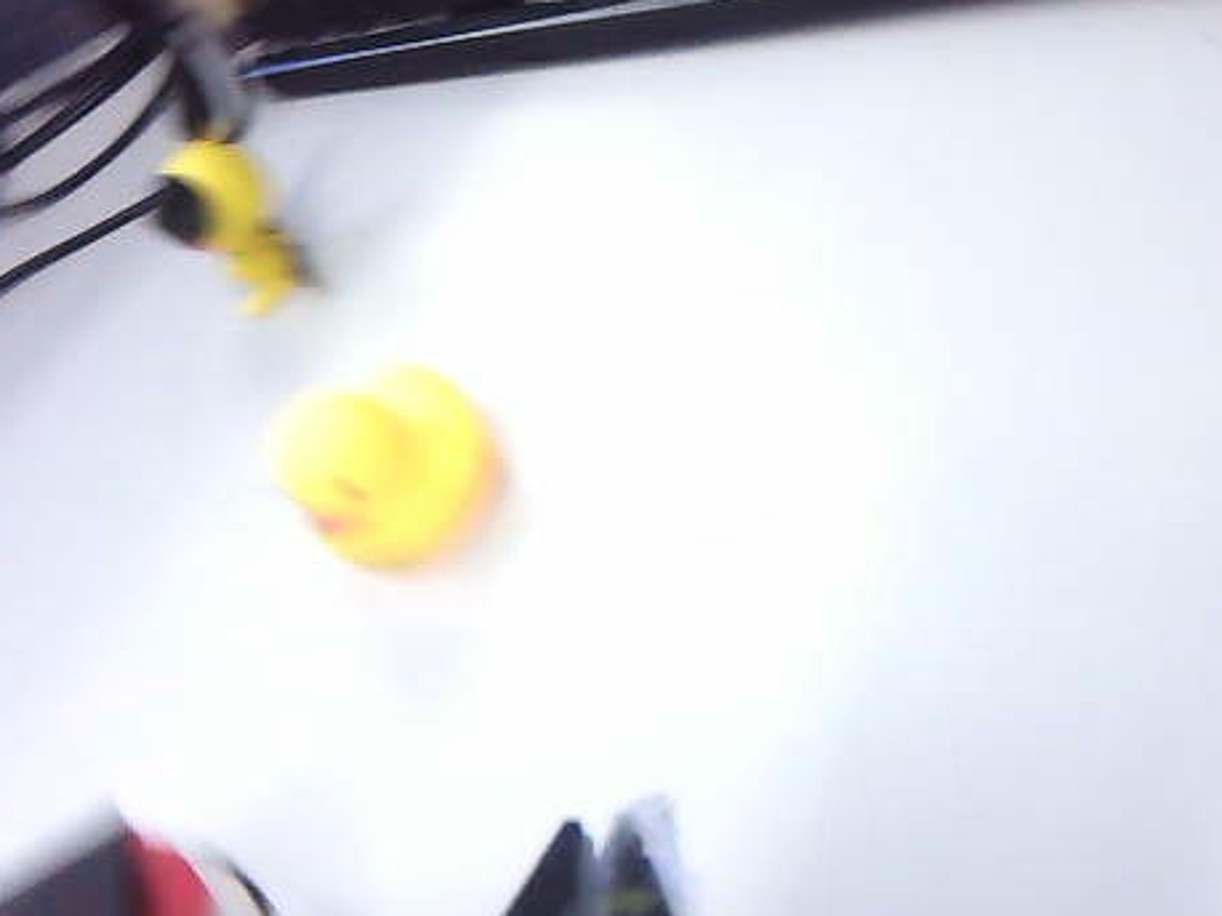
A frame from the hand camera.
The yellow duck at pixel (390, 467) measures 4.7 centimeters across.
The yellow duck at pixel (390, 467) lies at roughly 26.3 centimeters from the camera.
